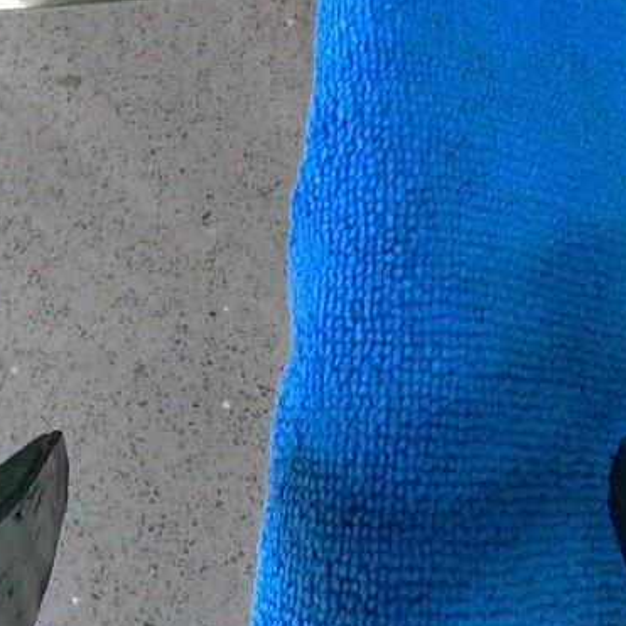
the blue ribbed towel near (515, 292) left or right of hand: right
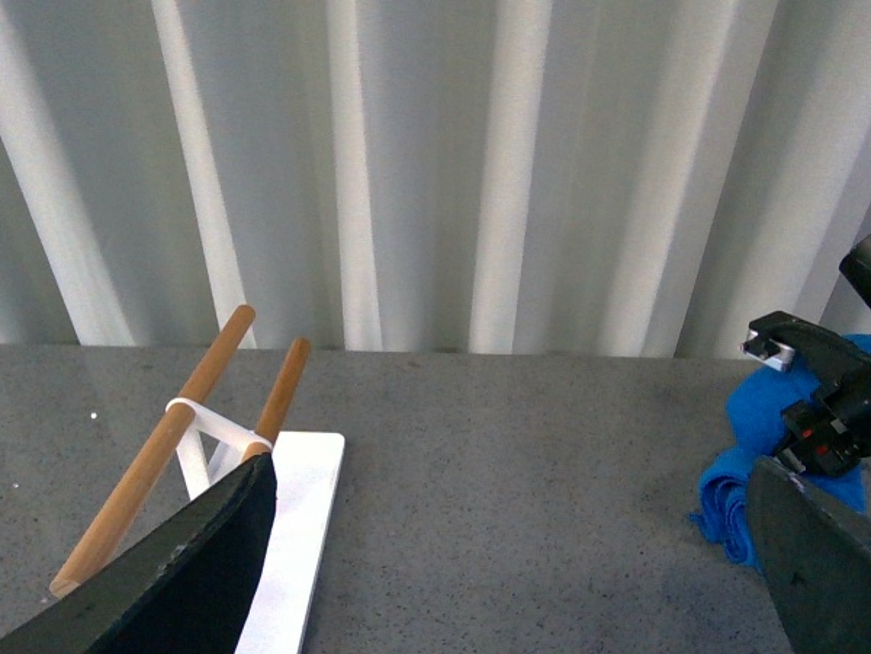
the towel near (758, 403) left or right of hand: right
